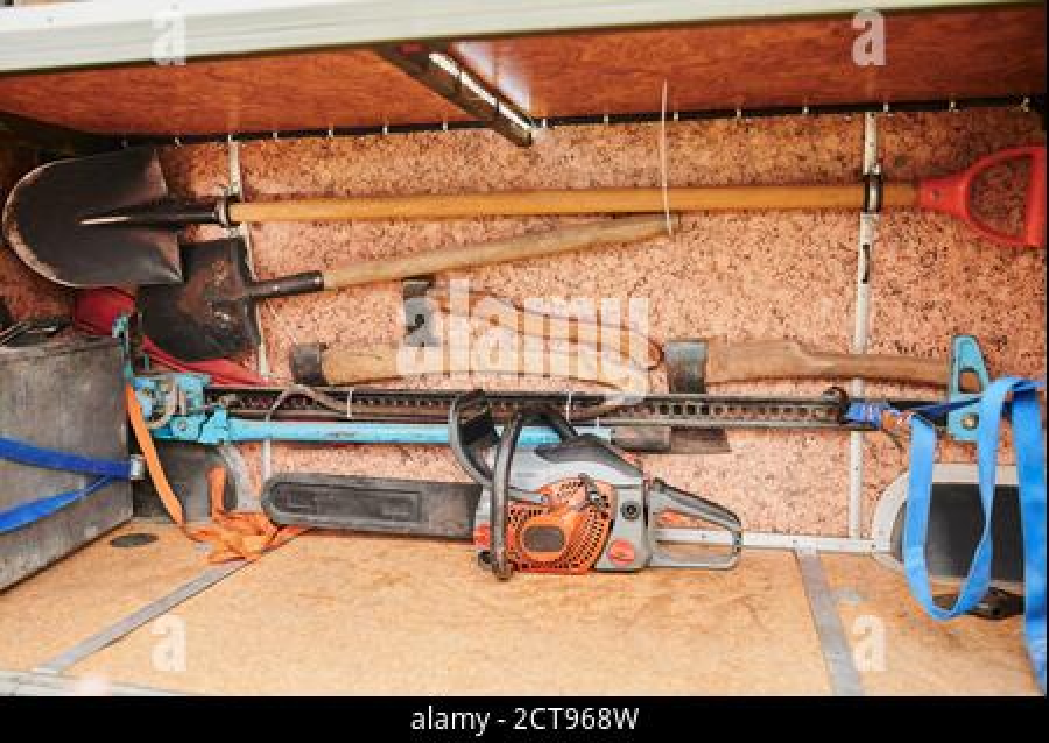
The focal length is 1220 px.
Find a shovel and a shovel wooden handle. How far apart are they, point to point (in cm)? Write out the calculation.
Shovel: at (236, 294), depth ~ 183.2 cm
Shovel wooden handle: at (574, 203), depth ~ 168.0 cm
Difference in the image plane ~ 51.5 cm
Depth difference = 183.2 - 168.0 = 15.2 cm
Distance = sqrt(difference in the image plane**2 + depth difference**2) = sqrt(51.5**2 + 15.2**2) = 53.7 cm
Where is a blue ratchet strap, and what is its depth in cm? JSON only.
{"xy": [987, 494], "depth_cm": 131.7}
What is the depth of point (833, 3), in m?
1.19
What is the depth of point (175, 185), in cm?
188.5
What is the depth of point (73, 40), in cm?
133.1
